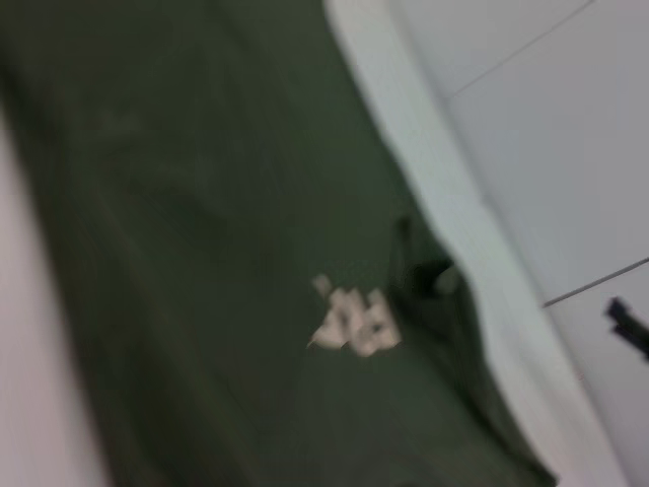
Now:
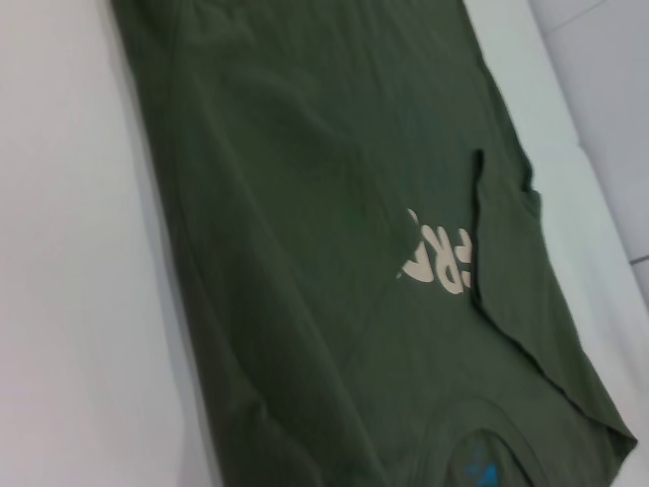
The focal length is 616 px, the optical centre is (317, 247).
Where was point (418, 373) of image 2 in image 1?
[335, 440]
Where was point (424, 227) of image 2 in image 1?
[336, 291]
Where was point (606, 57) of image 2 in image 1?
[498, 117]
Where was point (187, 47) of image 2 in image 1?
[75, 147]
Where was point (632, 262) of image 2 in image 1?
[546, 304]
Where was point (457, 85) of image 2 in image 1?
[357, 156]
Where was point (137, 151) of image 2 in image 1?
[25, 253]
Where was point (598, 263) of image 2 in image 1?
[513, 308]
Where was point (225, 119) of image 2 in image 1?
[119, 212]
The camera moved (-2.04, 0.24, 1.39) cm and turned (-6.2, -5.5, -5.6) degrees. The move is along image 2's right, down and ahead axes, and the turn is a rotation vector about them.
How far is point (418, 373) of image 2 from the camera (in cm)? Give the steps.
Same point in image 1: (335, 440)
Lens distortion: small
With the camera's turn undone = (335, 440) rotated by (6.2, 5.5, 5.6) degrees = (378, 374)
Shift in x = 378 - 418 = -40 px
Pixels from centre = 378 - 317 = 61 px
Depth = (focal length × move right - pixels from centre × move ahead) / shift = (616 × (-2.04) - 61 × 1.39) / (-40) = (-1256.64 - 84.79) / (-40) = -1341.43 / (-40) = 33.5 cm
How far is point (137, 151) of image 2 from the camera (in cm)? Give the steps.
Same point in image 1: (25, 253)
Lens distortion: small
With the camera's turn undone = (25, 253) rotated by (6.2, 5.5, 5.6) degrees = (97, 162)
Shift in x = 97 - 137 = -40 px
Pixels from centre = 97 - 317 = -220 px
Depth = (focal length × move right - pixels from centre × move ahead) / shift = (616 × (-2.04) - (-220) × 1.39) / (-40) = (-1256.64 - (-305.8)) / (-40) = -950.84 / (-40) = 23.8 cm
